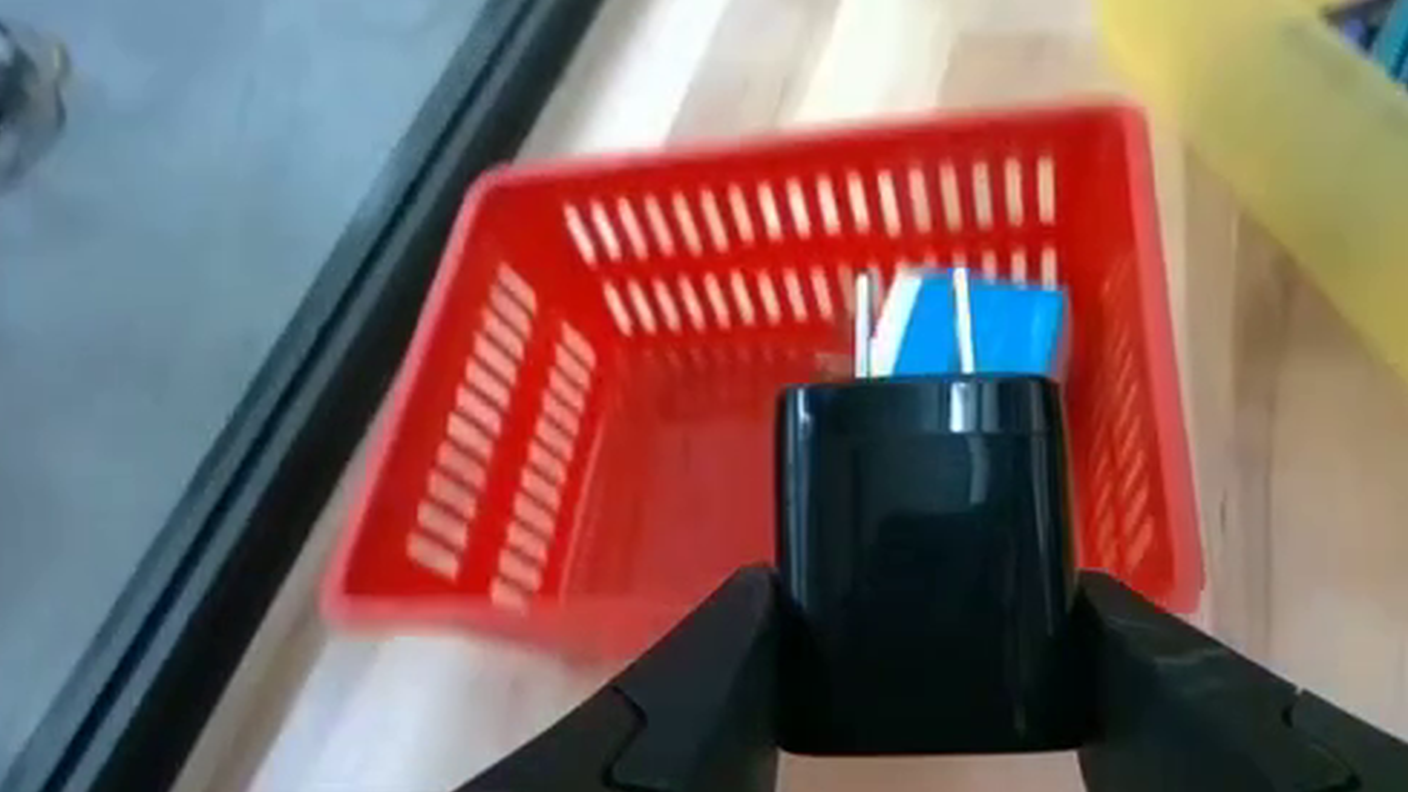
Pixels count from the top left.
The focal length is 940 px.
Prompt: Panning which way, left or right, would be sensible if you want the small black cube at (925, 563) centred in the shot?
Response: right

Prompt: Would the centre of the photo get closer to the small black cube at (925, 563) if the small black cube at (925, 563) were nudged slightly leftward?
Response: yes

